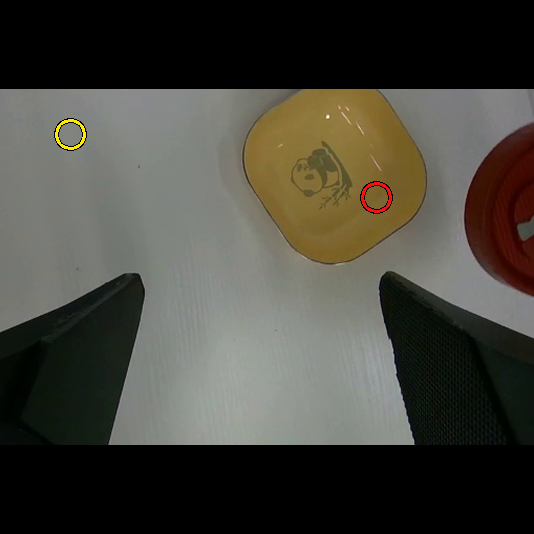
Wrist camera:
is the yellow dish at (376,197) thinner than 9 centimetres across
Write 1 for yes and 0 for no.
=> 0
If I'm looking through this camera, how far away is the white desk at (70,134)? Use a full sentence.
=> By my estimate, the white desk at (70,134) is 35 centimetres from the camera.
